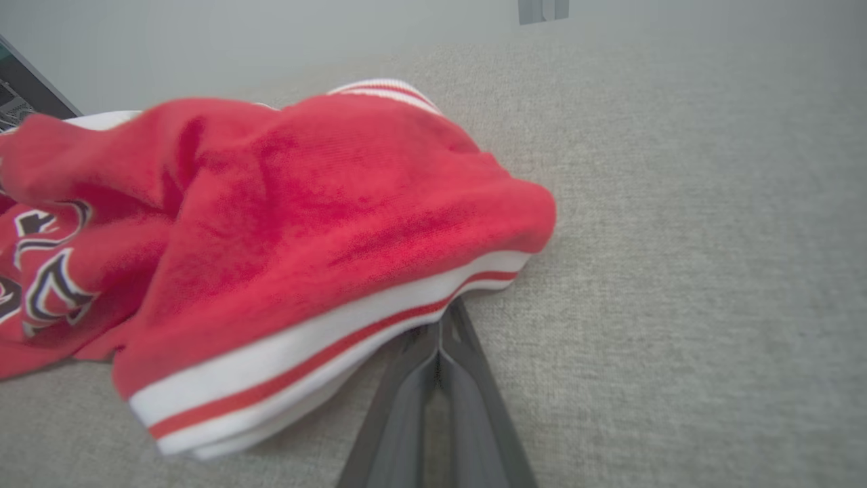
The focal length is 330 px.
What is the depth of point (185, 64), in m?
0.613
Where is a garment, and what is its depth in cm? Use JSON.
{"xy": [239, 236], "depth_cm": 6.7}
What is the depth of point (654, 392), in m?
0.076
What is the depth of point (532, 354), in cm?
8.8
